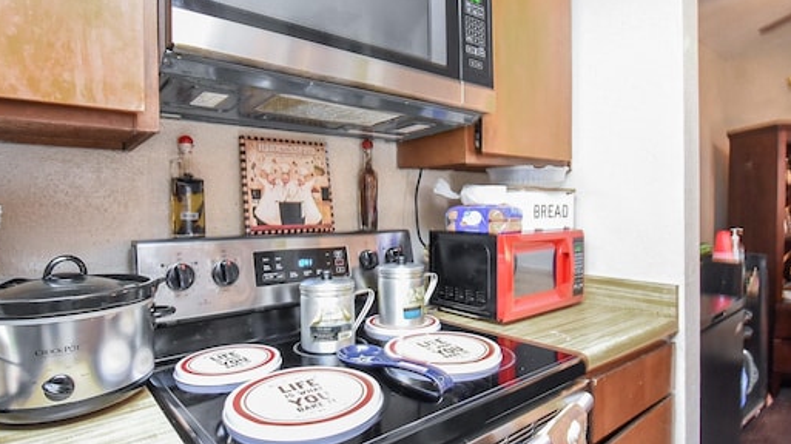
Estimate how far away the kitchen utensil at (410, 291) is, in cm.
102.5
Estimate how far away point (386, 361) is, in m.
0.775
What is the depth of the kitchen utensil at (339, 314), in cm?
88.3
